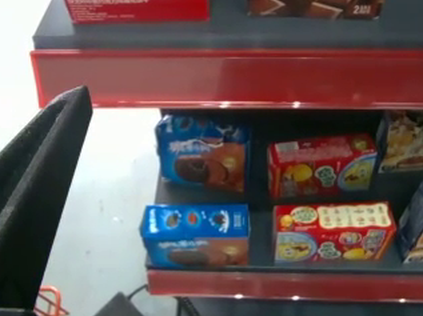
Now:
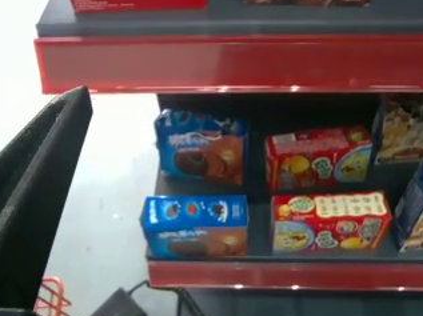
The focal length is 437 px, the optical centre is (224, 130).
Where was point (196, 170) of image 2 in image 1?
[197, 177]
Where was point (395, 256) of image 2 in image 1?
[399, 268]
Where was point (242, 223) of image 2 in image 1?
[243, 233]
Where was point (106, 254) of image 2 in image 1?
[105, 256]
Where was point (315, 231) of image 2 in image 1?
[318, 242]
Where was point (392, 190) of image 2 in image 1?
[397, 201]
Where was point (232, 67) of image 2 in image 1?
[234, 82]
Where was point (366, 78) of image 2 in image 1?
[374, 93]
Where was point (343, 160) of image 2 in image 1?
[347, 169]
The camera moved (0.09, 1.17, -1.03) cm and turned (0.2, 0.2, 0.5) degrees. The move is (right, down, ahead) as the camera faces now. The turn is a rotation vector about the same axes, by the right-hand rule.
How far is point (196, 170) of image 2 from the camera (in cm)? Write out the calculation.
Match in image 1: (197, 177)
Lens distortion: small
With the camera's turn undone = (197, 177) rotated by (-0.2, -0.2, -0.5) degrees = (196, 179)
Shift in y = 179 - 170 = 9 px, too small to triangulate
Estimated depth ≈ 64.4 cm
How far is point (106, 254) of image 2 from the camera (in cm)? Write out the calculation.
Match in image 1: (105, 256)
Lens distortion: small
With the camera's turn undone = (105, 256) rotated by (-0.2, -0.2, -0.5) degrees = (104, 259)
Shift in y = 259 - 254 = 5 px, too small to triangulate
Estimated depth ≈ 113.6 cm
